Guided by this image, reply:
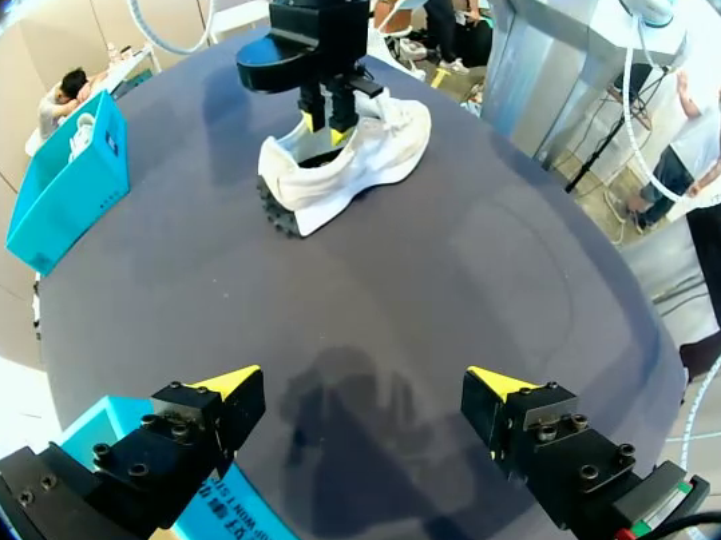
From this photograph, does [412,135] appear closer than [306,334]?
No

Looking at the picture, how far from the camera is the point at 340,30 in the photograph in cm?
16.1

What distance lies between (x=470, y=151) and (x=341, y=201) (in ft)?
0.815

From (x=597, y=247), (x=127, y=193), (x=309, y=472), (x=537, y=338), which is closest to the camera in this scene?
(x=309, y=472)

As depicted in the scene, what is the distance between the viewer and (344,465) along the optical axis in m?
0.240

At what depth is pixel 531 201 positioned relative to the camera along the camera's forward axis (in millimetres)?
384

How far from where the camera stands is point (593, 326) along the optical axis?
300mm

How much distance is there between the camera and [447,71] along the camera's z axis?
1984 mm

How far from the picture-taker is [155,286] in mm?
314

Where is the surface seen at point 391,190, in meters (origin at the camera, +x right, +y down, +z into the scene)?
(0.043, -0.110, 0.381)

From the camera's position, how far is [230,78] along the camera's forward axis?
54.2 centimetres

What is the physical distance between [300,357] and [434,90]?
57.0 centimetres

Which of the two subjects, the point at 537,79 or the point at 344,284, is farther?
the point at 537,79

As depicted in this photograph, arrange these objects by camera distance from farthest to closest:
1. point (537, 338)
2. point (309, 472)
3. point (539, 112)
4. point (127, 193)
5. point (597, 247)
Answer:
point (539, 112)
point (127, 193)
point (597, 247)
point (537, 338)
point (309, 472)

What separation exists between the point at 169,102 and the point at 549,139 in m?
1.081

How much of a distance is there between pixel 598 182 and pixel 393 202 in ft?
7.093

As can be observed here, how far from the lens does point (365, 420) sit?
0.262 m

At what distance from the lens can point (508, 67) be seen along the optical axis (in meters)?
0.560

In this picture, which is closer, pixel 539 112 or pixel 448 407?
pixel 448 407

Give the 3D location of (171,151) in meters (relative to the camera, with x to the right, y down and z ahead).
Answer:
(-0.369, -0.228, 0.426)

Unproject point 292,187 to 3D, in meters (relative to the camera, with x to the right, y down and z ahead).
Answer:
(-0.073, -0.087, 0.287)

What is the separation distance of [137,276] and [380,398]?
14.63 inches

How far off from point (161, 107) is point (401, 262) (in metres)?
0.724
